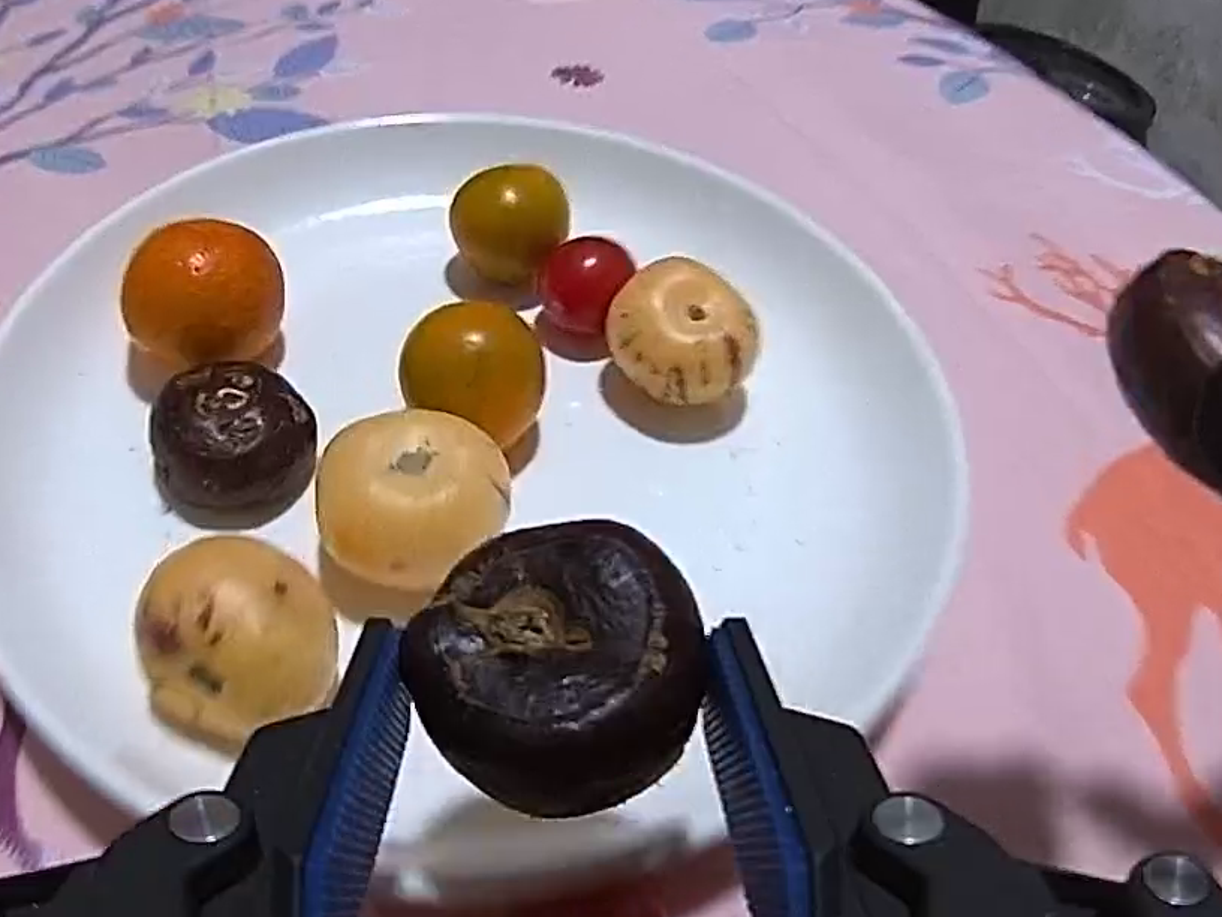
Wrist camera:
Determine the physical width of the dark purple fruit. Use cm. 3.8
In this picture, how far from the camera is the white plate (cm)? 24.0
